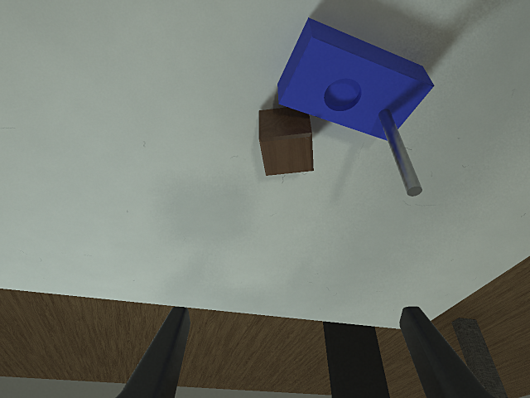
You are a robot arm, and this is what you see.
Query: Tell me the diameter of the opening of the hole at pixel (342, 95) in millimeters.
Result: 18mm
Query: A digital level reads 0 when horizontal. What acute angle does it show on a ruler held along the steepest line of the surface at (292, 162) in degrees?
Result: 0 degrees
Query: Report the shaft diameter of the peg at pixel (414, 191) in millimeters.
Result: 6mm
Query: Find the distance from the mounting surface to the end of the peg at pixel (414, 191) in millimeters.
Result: 53mm
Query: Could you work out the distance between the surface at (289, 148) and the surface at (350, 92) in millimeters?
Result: 41mm
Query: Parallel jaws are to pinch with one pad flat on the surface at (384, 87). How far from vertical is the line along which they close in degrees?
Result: 0 degrees
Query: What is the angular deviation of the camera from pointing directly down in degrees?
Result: 49 degrees
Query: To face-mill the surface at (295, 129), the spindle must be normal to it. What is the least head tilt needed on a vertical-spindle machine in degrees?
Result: 90 degrees
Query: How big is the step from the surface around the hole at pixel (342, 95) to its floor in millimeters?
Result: 4mm
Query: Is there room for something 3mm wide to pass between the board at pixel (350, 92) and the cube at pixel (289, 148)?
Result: yep
